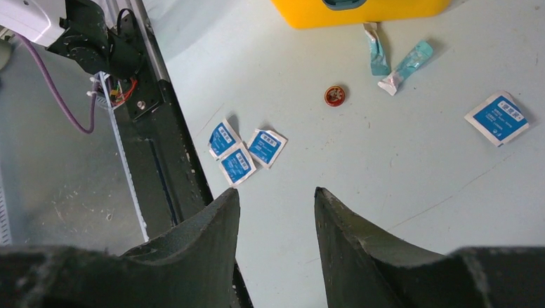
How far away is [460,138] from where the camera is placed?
1.091 feet

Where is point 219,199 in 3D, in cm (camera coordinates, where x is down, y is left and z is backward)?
(1.9, 2.2, -12.5)

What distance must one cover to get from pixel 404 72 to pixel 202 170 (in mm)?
317

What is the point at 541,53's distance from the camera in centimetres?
31.3

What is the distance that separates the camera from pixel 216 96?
471 millimetres

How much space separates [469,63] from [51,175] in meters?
0.726

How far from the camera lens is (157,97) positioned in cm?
50.4

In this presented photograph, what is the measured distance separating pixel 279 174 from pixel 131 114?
11.53 inches

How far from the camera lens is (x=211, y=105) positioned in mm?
472

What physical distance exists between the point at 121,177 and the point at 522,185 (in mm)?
562

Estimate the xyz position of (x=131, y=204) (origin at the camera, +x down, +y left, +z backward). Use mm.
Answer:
(84, 235, -505)

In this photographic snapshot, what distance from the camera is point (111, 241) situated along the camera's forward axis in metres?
0.513

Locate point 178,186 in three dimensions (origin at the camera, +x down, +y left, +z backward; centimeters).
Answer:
(5.1, 14.6, -47.3)

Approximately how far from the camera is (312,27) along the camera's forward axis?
417mm

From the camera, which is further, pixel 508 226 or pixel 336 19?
pixel 336 19

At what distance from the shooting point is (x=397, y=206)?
350 millimetres

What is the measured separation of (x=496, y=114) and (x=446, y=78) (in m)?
0.067

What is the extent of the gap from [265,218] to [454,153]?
244 mm

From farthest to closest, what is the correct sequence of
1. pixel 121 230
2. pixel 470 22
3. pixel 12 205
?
pixel 12 205, pixel 121 230, pixel 470 22

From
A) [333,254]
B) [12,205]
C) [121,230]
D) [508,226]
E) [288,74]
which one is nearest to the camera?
[333,254]

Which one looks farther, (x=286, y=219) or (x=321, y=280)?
(x=286, y=219)

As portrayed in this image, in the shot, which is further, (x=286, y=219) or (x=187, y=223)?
(x=286, y=219)

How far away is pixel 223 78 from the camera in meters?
0.470
